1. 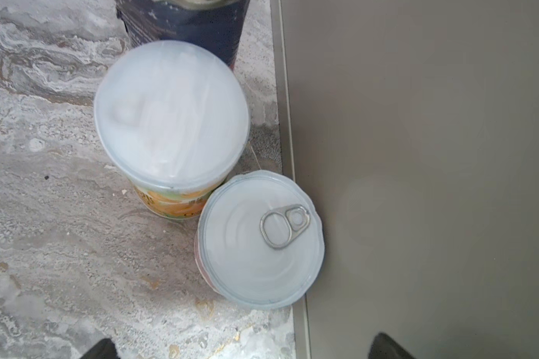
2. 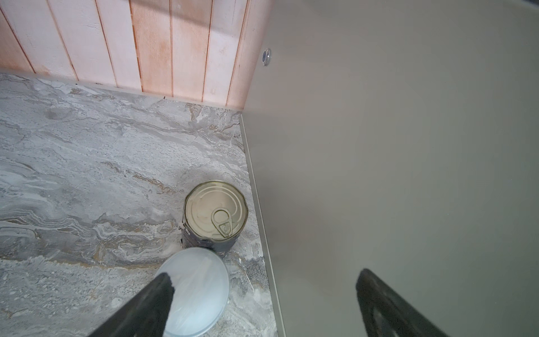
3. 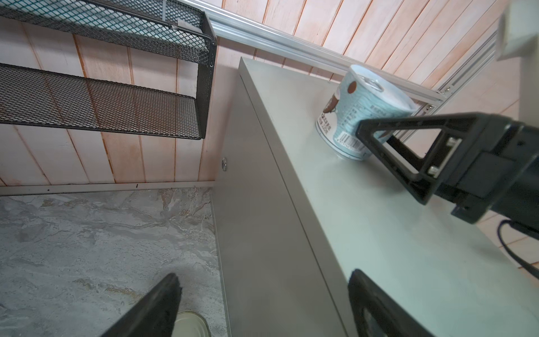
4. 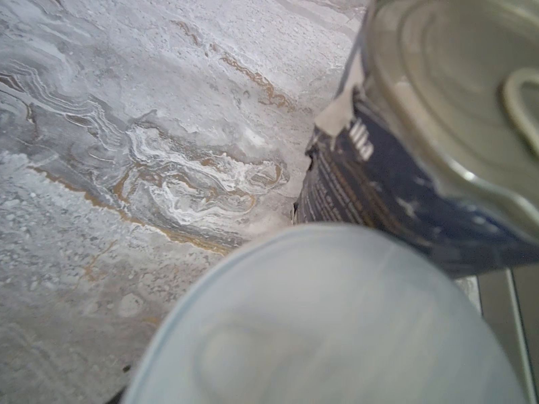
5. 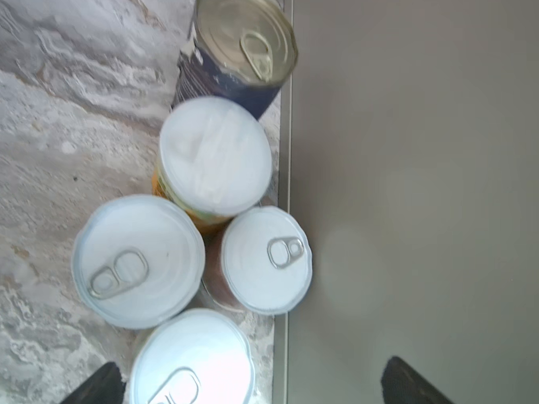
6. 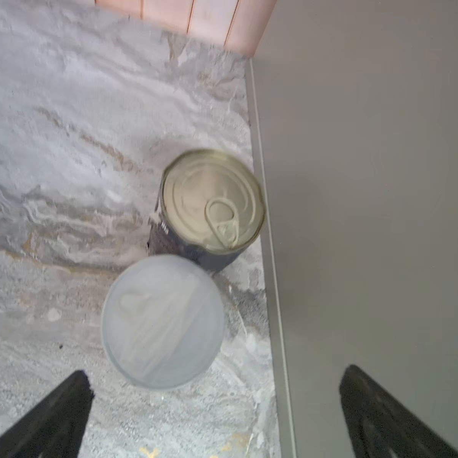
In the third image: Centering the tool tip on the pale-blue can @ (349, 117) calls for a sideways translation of 87 mm right.
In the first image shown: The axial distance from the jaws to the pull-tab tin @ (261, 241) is 63 mm.
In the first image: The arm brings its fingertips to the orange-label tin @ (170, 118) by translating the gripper 33 mm left, 66 mm up and 68 mm forward.
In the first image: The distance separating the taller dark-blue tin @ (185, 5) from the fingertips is 145 mm.
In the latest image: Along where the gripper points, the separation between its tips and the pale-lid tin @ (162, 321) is 56 mm.
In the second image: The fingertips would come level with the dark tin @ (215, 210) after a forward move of 117 mm.
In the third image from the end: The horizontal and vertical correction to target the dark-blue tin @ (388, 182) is 18 mm right and 71 mm up.
